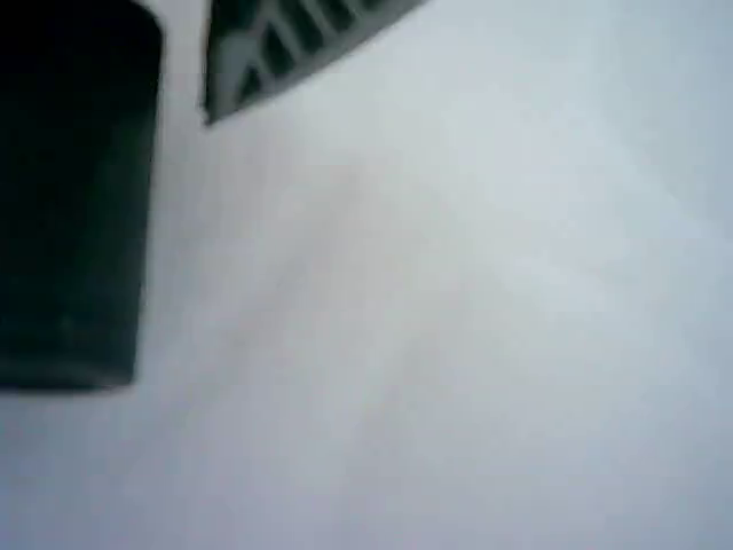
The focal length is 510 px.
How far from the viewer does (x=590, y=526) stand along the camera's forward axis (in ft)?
0.45

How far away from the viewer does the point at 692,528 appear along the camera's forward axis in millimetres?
133

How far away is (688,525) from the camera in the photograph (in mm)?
133

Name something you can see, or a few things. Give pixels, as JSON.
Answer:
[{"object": "dark block", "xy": [69, 195]}]

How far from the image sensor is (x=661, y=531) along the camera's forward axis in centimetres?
13.4
